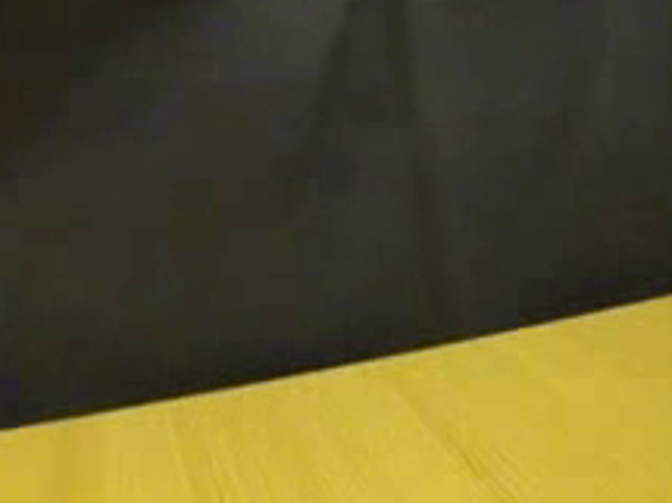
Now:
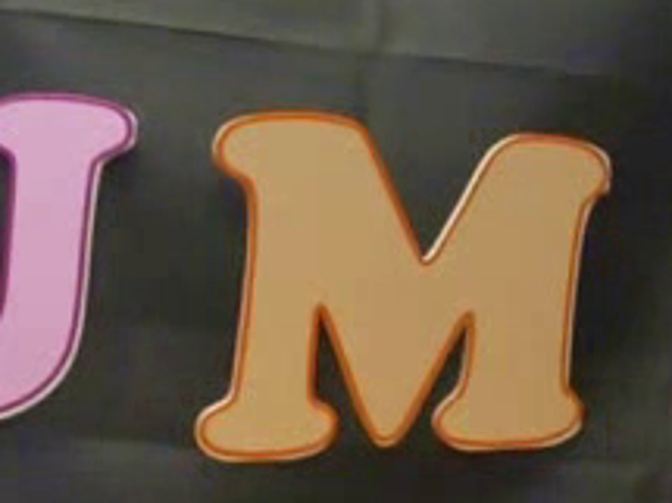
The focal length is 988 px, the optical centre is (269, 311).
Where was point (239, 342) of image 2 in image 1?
out of view
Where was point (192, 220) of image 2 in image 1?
out of view
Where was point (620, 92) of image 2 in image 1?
out of view
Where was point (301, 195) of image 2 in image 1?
out of view
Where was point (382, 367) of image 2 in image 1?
out of view
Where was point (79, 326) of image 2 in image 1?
out of view
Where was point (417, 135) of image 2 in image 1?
out of view
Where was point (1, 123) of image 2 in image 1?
out of view
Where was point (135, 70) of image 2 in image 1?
out of view
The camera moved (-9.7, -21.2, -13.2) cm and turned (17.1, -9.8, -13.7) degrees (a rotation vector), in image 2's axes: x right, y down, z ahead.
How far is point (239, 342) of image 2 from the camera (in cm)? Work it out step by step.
Same point in image 1: out of view, so can't triangulate
Estimated depth ≈ 74.8 cm
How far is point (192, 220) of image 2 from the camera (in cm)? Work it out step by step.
Same point in image 1: out of view, so can't triangulate
Estimated depth ≈ 74.8 cm
